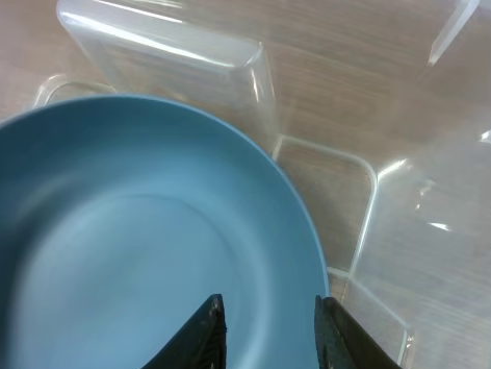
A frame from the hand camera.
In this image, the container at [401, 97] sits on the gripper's right.
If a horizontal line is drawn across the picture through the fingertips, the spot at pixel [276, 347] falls below it.
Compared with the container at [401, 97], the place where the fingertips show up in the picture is lower.
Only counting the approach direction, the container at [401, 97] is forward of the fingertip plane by 169 millimeters.
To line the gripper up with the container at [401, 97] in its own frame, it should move 85 millimeters to the right and 30 millimeters up.
